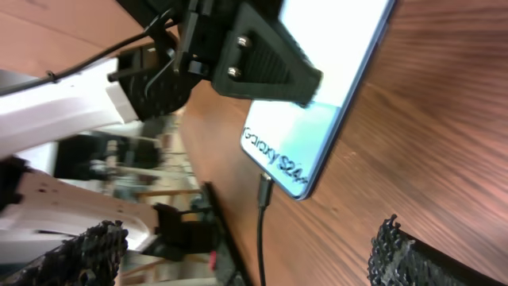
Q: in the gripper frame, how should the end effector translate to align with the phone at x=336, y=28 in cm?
right by 4.1 cm, then up by 7.0 cm
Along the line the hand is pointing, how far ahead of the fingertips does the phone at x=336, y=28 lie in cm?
approximately 6.7 cm
